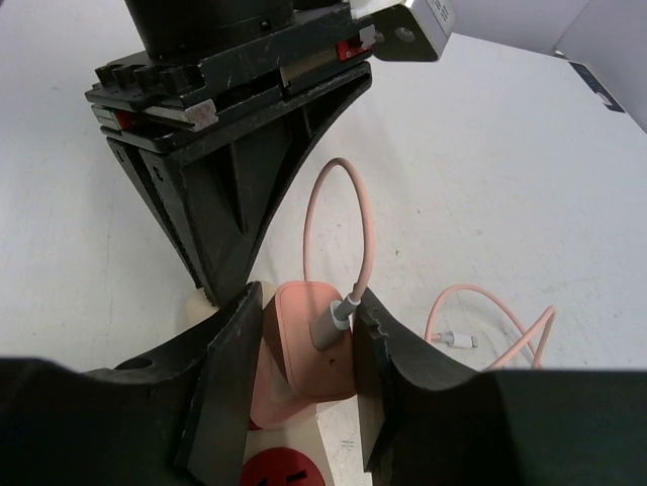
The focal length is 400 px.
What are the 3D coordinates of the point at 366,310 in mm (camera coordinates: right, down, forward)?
(12, 17, 113)

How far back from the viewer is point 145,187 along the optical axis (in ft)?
0.494

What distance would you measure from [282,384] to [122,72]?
0.110 m

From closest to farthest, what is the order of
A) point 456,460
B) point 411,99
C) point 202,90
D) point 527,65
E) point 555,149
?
point 456,460
point 202,90
point 411,99
point 555,149
point 527,65

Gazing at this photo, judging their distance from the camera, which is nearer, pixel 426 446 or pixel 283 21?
pixel 426 446

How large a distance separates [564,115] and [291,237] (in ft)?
1.098

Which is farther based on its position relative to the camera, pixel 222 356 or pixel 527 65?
pixel 527 65

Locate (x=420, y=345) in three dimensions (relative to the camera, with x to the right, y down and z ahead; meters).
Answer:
(0.022, 0.022, 0.089)

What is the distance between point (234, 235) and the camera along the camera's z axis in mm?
157

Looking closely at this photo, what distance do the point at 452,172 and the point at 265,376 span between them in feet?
0.726

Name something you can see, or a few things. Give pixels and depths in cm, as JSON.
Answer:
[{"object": "pink plug", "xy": [303, 340], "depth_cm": 12.7}]

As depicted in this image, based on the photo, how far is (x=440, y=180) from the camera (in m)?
0.286

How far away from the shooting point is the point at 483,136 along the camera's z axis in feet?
1.089

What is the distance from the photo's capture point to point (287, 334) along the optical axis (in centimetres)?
12.6

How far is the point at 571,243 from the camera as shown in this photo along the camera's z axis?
0.961 ft

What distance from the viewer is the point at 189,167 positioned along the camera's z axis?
129 mm

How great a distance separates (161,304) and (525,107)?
0.369 metres

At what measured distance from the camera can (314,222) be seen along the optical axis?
9.18 inches
